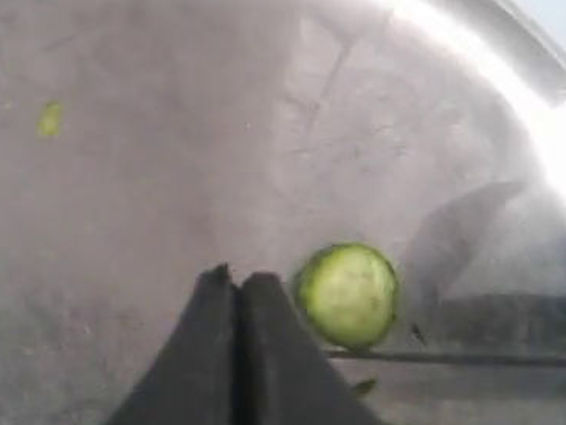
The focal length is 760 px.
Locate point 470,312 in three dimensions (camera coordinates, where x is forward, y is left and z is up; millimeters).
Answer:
(220, -51, -27)

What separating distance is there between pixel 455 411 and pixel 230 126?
96 mm

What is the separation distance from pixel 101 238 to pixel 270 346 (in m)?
0.105

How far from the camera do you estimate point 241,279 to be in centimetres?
19.0

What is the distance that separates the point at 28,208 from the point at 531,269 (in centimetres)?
14.0

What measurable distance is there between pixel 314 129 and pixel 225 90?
27 mm

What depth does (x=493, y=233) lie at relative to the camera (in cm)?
22.6

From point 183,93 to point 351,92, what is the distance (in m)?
0.049

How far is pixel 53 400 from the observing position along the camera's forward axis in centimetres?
18.1

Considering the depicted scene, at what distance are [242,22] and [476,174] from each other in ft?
0.266

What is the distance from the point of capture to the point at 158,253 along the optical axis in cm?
19.3

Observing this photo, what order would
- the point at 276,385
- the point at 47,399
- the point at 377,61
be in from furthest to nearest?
the point at 377,61 → the point at 47,399 → the point at 276,385

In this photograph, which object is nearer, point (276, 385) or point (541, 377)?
point (276, 385)

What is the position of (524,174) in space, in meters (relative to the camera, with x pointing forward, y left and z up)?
(0.230, -0.071, 0.012)

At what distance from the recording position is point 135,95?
0.196 metres

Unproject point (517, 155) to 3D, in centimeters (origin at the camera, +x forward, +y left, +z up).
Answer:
(23.0, -6.9, 1.7)

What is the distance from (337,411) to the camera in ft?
0.268

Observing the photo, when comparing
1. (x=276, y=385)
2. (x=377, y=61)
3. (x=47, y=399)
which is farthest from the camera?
(x=377, y=61)

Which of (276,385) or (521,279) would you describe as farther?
(521,279)

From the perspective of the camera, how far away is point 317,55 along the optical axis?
0.215 metres

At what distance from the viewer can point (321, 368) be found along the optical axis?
9.1 centimetres

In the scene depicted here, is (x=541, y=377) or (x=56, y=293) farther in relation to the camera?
(x=541, y=377)

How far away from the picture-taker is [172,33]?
0.201 meters
